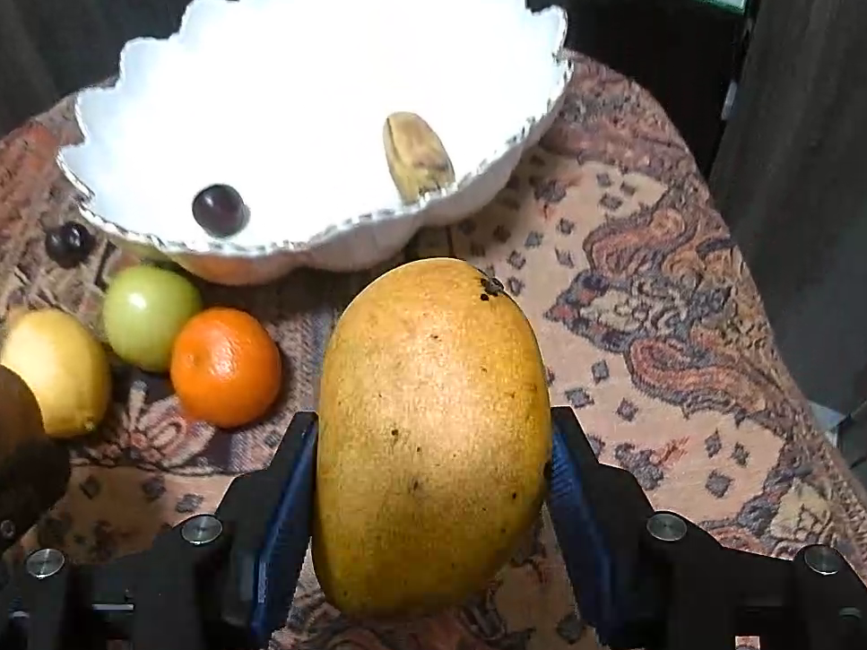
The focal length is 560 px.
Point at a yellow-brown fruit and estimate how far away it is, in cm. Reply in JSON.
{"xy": [435, 426], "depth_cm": 9.6}
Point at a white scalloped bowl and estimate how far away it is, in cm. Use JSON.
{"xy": [271, 94], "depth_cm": 35.0}
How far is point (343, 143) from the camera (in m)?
0.32
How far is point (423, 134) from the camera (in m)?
0.26
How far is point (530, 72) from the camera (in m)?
0.28
